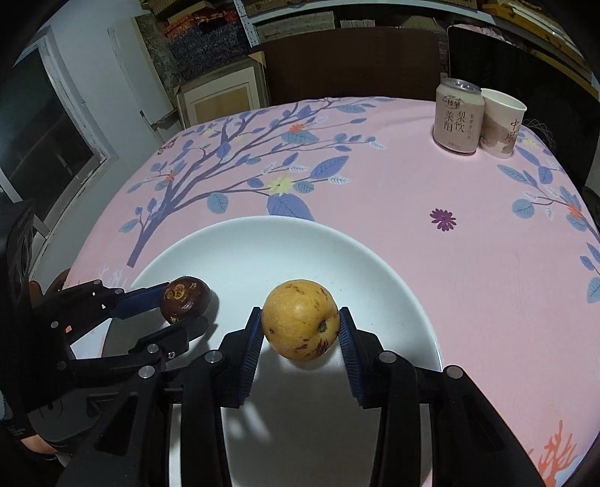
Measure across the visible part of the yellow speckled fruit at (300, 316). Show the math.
Real span ~ 4.2 cm
Edge pixels: (300, 279), (300, 360)
Span in the image = 360 - 279 = 81 px
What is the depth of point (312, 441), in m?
0.108
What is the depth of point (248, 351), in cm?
8.4
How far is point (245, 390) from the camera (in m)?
0.070
